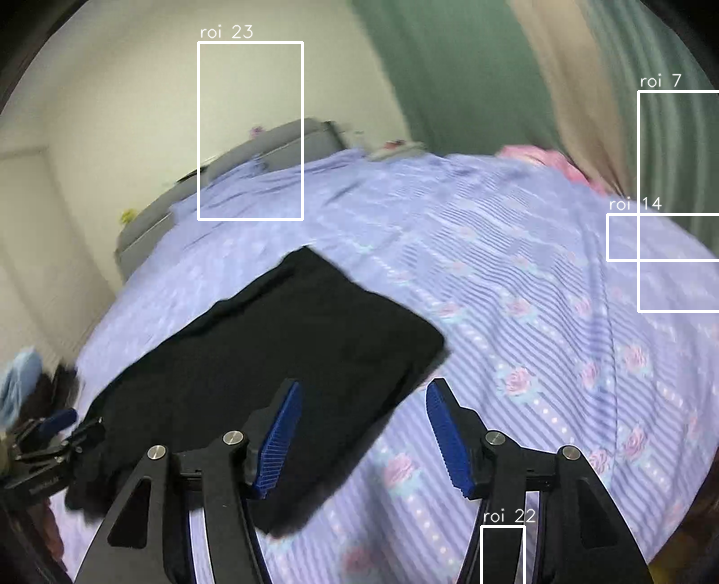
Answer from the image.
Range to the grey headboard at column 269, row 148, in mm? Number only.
1539

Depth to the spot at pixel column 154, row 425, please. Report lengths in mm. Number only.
209

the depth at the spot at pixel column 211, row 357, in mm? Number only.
280

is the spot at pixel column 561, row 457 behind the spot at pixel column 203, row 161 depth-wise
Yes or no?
no

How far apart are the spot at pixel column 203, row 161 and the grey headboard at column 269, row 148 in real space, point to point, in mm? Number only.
600

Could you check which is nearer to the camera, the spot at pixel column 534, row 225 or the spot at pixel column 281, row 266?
spot at pixel column 534, row 225

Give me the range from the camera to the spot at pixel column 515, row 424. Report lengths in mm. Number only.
145

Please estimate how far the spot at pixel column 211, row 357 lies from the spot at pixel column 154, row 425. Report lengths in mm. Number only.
106

